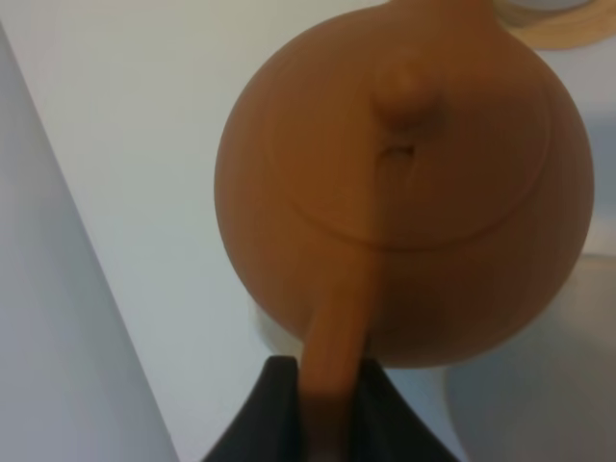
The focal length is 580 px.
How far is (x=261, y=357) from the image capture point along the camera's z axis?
0.32 meters

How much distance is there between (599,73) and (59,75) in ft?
1.07

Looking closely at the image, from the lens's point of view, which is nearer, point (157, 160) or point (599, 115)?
point (599, 115)

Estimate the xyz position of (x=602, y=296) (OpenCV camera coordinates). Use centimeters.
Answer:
(9.5, 2.1, 19.4)

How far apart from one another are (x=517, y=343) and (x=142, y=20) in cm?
24.8

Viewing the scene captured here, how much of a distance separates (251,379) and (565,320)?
0.586ft

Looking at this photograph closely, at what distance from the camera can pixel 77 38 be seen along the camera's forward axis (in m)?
0.36

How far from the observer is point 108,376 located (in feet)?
1.36

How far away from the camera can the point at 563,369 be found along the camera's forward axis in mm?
207

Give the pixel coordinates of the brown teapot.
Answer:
[404,184]

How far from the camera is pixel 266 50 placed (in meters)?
0.27

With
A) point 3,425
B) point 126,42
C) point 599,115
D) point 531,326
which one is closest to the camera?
point 599,115

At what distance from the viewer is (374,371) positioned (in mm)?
110

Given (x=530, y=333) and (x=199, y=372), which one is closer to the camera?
(x=530, y=333)

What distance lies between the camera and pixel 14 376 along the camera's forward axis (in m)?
0.38

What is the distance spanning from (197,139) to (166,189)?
0.04 m

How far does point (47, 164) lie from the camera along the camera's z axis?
1.421 ft

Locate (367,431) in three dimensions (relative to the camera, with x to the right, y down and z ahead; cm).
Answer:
(0.9, 3.2, 9.4)
